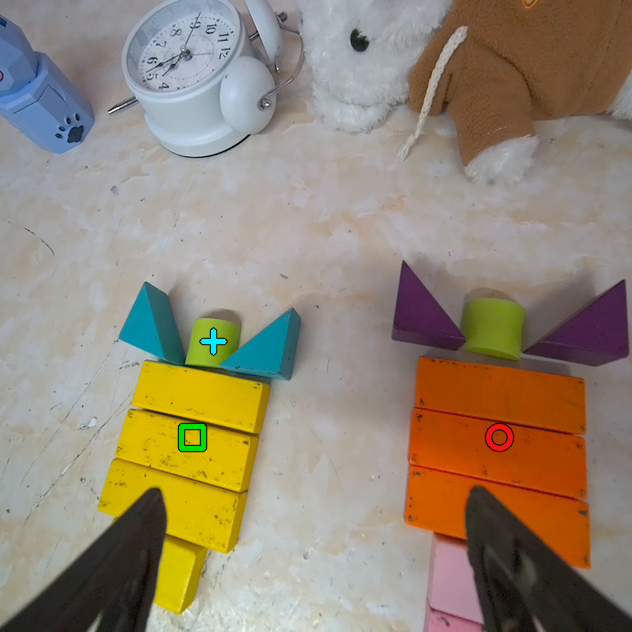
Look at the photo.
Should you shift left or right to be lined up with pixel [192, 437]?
left

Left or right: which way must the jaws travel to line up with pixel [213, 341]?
left

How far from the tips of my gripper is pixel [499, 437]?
~14.7 cm

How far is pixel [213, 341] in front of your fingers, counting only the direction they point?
~14.5 cm

